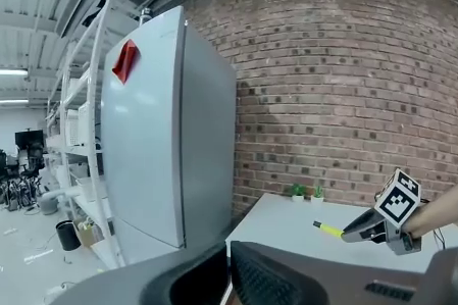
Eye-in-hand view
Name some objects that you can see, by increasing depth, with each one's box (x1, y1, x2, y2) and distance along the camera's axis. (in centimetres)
- white refrigerator: [101, 7, 236, 264]; 41.6 cm
- red cloth: [112, 40, 139, 84]; 46.6 cm
- small potted plant: [311, 186, 324, 205]; 73.3 cm
- small potted plant: [291, 184, 306, 202]; 78.5 cm
- white metal shelf: [72, 193, 112, 222]; 83.5 cm
- white metal shelf: [91, 237, 118, 269]; 99.2 cm

